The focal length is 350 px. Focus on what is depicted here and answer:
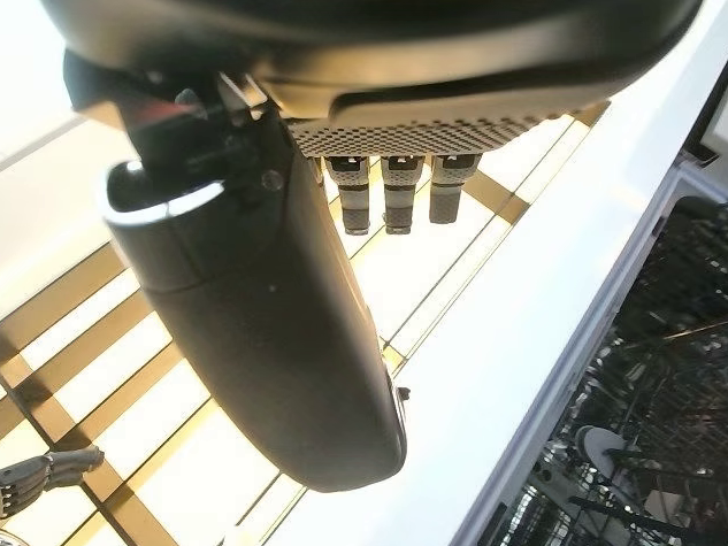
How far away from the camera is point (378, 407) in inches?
3.26

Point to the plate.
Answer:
(594, 445)

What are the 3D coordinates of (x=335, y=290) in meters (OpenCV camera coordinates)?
(-0.006, 0.003, 0.064)

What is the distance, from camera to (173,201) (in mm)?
48

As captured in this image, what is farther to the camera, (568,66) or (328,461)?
(328,461)

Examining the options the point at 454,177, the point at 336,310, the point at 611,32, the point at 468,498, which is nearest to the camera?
the point at 611,32

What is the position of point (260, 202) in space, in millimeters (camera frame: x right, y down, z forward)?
(-15, -10, 50)

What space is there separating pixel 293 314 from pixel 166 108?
0.034 meters

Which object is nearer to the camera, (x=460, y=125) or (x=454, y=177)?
(x=460, y=125)

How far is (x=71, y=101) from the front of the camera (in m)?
0.048

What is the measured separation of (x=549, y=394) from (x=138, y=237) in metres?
0.271

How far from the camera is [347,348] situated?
2.72 inches

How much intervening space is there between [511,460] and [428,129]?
0.233 metres

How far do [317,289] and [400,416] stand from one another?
0.220 ft

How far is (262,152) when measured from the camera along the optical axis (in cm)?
4.9

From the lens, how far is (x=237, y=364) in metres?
0.062

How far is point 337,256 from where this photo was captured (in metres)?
0.066

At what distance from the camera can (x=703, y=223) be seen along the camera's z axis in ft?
1.166
